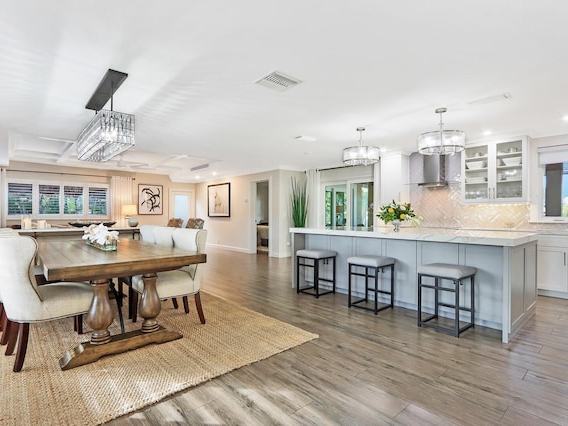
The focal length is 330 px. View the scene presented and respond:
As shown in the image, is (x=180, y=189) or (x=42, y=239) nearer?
(x=42, y=239)

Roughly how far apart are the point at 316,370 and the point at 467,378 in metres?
1.03

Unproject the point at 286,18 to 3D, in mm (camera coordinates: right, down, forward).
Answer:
(19, -1248, 2098)

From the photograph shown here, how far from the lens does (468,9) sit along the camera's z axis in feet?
6.45

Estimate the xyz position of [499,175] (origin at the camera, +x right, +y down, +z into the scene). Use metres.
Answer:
(3.45, -0.60, 5.14)

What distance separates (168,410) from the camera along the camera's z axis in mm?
1890

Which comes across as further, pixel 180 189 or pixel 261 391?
pixel 180 189

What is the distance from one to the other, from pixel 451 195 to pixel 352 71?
157 inches

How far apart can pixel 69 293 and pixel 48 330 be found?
1026 millimetres

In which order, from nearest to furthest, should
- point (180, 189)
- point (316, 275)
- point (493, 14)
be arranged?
point (493, 14) → point (316, 275) → point (180, 189)

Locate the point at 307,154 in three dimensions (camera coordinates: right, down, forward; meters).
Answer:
(0.50, -1.22, 6.83)

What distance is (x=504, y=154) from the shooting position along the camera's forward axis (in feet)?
16.7

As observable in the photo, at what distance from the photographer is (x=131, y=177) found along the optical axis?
1029 cm

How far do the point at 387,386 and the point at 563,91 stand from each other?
132 inches

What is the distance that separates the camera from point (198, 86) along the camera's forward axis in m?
3.24

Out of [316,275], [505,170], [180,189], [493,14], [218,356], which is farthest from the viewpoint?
[180,189]

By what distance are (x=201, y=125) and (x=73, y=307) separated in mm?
2975

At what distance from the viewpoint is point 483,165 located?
209 inches

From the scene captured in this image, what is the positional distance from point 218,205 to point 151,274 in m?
7.93

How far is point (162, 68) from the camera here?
2.82 m

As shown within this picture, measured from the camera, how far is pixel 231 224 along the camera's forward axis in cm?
1006

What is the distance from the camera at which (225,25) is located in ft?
7.15

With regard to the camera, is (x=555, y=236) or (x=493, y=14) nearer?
(x=493, y=14)
